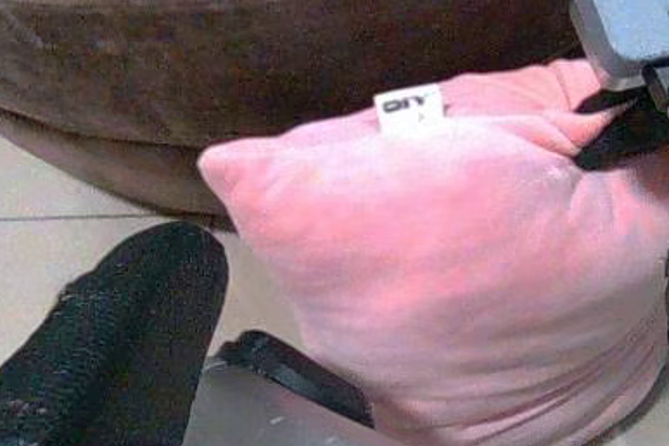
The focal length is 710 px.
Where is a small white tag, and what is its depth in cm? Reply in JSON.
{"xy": [408, 104], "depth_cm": 32.4}
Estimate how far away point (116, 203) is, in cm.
71.1
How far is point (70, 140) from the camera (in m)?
0.548
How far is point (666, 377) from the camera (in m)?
0.576
